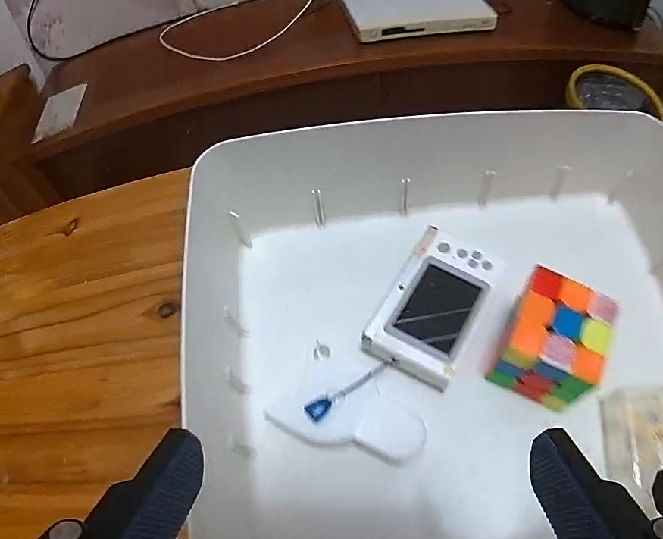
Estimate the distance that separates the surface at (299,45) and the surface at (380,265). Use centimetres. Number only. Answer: 79.7
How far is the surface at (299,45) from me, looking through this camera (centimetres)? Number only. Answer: 92.7
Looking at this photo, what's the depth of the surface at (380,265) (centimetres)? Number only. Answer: 30.1
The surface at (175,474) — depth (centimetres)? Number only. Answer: 9.3
